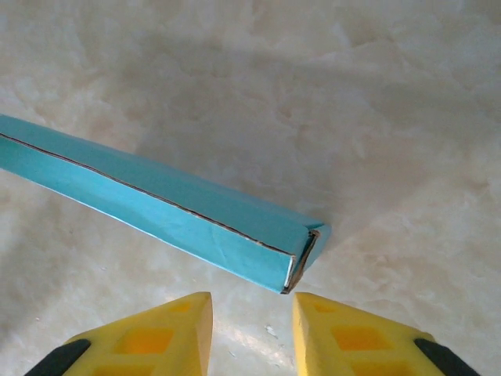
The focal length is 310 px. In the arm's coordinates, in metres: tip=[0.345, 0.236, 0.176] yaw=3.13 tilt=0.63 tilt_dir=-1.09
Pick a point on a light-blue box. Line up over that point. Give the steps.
Light-blue box: pixel (263, 242)
Spot straight below the gripper: (278, 285)
Offset right in the image ≈ -0.005 m
Offset up in the image ≈ 0.017 m
Image right, in the arm's axes = (cos(yaw), sin(yaw)) = (cos(3.13), sin(3.13)) = (-1.000, 0.012)
Image up, in the arm's axes = (-sin(yaw), cos(yaw)) = (-0.012, -1.000)
Move = offset right × image right + offset up × image up = -0.005 × (-1.000, 0.012) + 0.017 × (-0.012, -1.000) = (0.005, -0.017) m
Target = tip + move = (0.345, 0.236) + (0.005, -0.017) = (0.350, 0.219) m
Length of the move = √(0.005² + (-0.017)²) = 0.018 m
Lined up before moving (within 0.02 m)? 0.018 < 0.02, so yes
